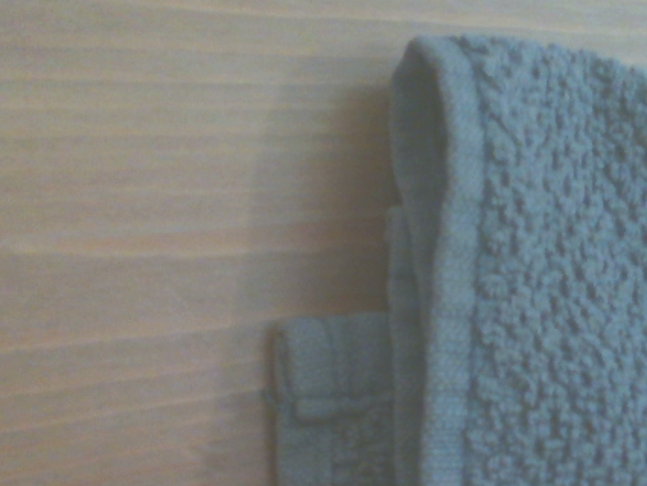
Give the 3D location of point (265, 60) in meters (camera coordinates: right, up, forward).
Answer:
(-0.010, 0.031, 0.156)

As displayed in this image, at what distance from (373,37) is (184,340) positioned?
6.5 centimetres

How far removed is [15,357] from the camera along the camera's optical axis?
0.131 metres

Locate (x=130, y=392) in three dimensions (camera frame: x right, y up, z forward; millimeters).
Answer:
(-28, -22, 136)

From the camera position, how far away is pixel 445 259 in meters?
0.140

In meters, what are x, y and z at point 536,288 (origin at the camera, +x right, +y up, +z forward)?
(0.034, -0.007, 0.145)

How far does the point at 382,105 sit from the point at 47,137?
5.8 centimetres

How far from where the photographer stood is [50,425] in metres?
0.131

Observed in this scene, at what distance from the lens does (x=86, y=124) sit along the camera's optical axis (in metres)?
0.141

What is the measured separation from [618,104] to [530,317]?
0.152ft

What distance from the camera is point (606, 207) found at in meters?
0.158

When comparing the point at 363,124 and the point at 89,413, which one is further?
the point at 363,124

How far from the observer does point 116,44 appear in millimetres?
146

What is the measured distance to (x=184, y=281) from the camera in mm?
143

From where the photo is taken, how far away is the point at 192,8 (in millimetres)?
152

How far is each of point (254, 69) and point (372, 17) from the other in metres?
0.026

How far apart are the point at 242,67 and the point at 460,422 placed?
2.66 inches

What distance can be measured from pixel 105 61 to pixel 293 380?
56mm

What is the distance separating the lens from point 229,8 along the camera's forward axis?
15.5cm
